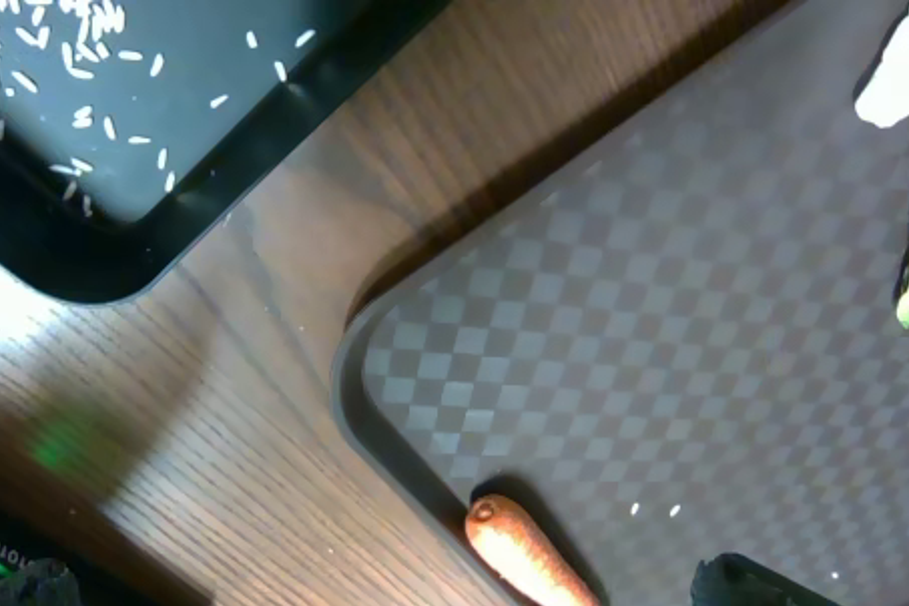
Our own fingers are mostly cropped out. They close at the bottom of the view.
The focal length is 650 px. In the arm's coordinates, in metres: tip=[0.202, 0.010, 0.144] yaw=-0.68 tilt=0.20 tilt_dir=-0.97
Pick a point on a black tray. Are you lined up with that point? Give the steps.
Black tray: pixel (89, 259)
Where the gripper would land: (296, 247)
Offset right in the picture ≈ -0.063 m
Offset up in the picture ≈ 0.005 m
Picture right, in the arm's axes = (cos(yaw), sin(yaw)) = (cos(-0.68), sin(-0.68)) = (0.778, -0.629)
Picture up, in the arm's axes = (-sin(yaw), cos(yaw)) = (0.629, 0.778)
Move = offset right * picture right + offset up * picture up = -0.063 * (0.778, -0.629) + 0.005 * (0.629, 0.778) = (-0.046, 0.044) m
Target = tip + move = (0.202, 0.010) + (-0.046, 0.044) = (0.156, 0.054) m
Distance to move = sqrt((-0.046)^2 + 0.044^2) = 0.064 m
Lined up (within 0.02 m)? 0.064 >= 0.02, so no
